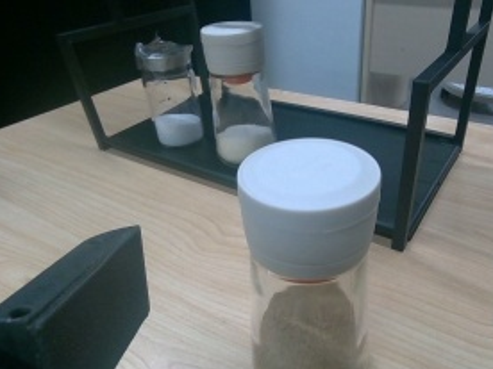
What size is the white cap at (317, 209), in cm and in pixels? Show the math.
Physical size ≈ 4.9 cm
Opposite edges: (242, 209), (376, 209)
Size in the image = 376 - 242 = 134 px
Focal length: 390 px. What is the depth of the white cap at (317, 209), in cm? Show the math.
Depth = focal length · physical size / size in the image = 390 · 4.9 / 134 = 14.3 cm
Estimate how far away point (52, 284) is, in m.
0.066
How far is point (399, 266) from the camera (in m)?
0.295
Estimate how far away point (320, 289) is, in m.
0.156
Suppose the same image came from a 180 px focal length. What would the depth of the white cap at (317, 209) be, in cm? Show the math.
Depth = focal length · physical size / size in the image = 180 · 4.9 / 134 = 6.6 cm
